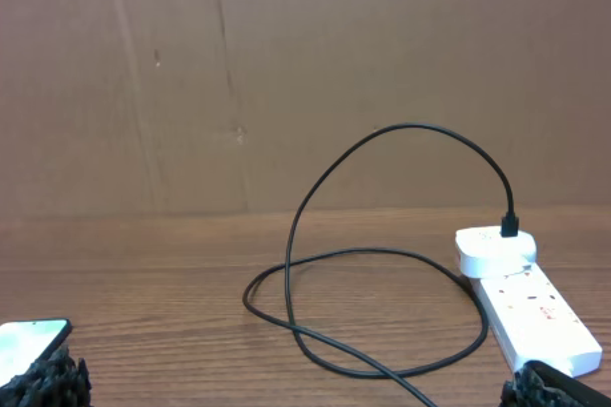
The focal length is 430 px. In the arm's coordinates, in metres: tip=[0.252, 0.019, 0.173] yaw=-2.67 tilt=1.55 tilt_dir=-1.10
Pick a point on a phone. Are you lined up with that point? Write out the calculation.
Phone: pixel (23, 342)
Going straight down, the gripper lands: below the picture
Gap right in the picture: about -0.282 m
Gap up in the picture: about 0.238 m
Picture right, in the arm's axes = (cos(yaw), sin(yaw)) = (cos(-2.67), sin(-2.67)) = (-0.891, -0.454)
Picture up, in the arm's axes = (-sin(yaw), cos(yaw)) = (0.454, -0.891)
Move = gap right * picture right + gap up * picture up = -0.282 * (-0.891, -0.454) + 0.238 * (0.454, -0.891) = (0.359, -0.084) m
Target = tip + move = (0.252, 0.019) + (0.359, -0.084) = (0.611, -0.065) m
Distance to move = sqrt(0.359^2 + (-0.084)^2) = 0.369 m
Lined up (within 0.02 m)? 0.369 >= 0.02, so no
